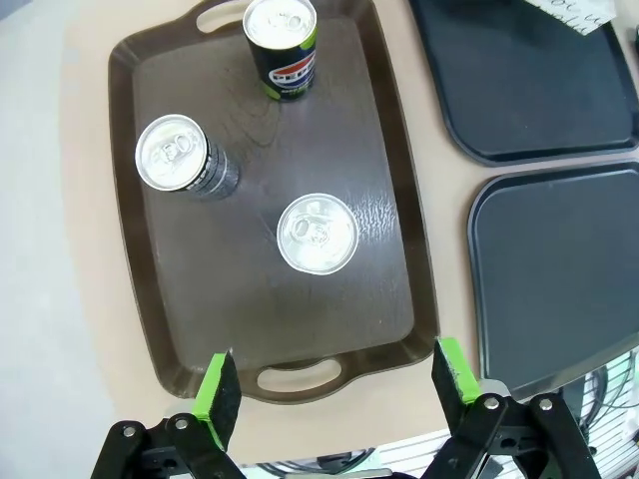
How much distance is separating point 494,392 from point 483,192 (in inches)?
11.37

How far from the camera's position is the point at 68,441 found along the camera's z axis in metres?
0.373

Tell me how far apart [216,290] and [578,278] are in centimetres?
41.6

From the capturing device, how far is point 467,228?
0.343m

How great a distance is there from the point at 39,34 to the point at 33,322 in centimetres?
38.7

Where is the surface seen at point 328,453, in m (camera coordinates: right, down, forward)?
(0.011, 0.240, 0.367)

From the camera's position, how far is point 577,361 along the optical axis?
366mm

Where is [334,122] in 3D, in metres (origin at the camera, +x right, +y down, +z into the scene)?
(0.015, -0.118, 0.338)

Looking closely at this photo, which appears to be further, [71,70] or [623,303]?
[623,303]

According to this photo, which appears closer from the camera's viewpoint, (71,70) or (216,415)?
(216,415)

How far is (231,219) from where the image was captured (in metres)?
0.342

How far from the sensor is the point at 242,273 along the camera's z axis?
0.347 m

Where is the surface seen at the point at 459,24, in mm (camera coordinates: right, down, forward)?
(158, -248, 334)

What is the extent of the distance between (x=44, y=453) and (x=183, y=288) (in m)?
0.420

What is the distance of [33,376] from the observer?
0.362m

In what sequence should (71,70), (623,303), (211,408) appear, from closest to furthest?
(211,408)
(71,70)
(623,303)

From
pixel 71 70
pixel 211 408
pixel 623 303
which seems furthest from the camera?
pixel 623 303

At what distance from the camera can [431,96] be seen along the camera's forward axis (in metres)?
0.341

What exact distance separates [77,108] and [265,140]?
0.765ft

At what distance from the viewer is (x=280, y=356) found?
354 mm

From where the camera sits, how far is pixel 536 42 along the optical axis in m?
0.337

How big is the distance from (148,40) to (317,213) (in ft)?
0.931

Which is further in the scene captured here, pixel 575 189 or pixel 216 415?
pixel 575 189
